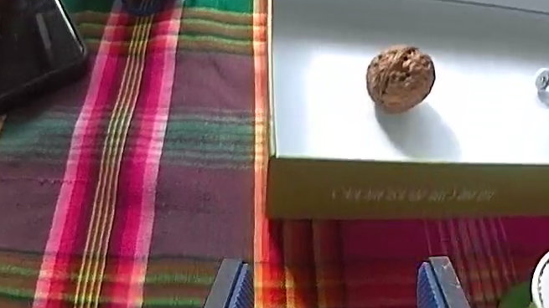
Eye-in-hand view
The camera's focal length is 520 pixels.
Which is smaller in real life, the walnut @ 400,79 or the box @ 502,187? the walnut
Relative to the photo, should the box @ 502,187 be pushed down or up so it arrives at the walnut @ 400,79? up
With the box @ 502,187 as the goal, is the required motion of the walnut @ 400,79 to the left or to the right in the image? right
